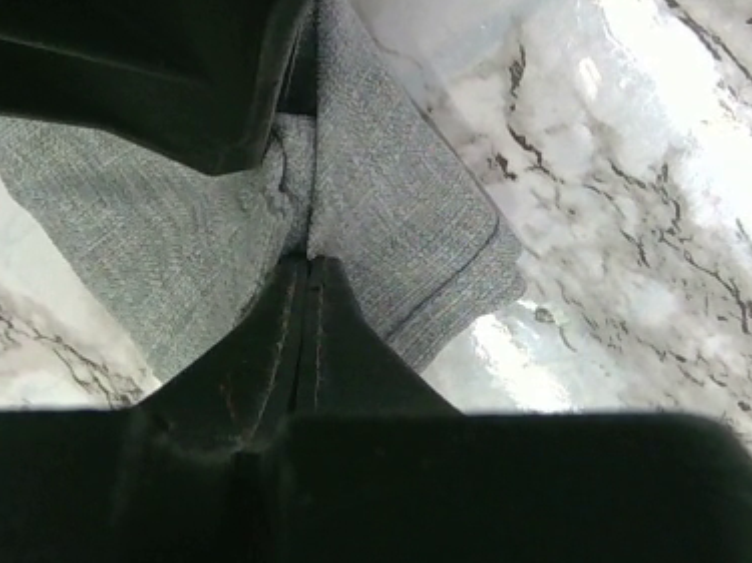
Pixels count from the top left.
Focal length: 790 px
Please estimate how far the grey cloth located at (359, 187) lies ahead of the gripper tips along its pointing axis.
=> 15 mm
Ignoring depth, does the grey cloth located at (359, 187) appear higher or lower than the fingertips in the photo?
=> higher
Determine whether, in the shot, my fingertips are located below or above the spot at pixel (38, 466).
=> above
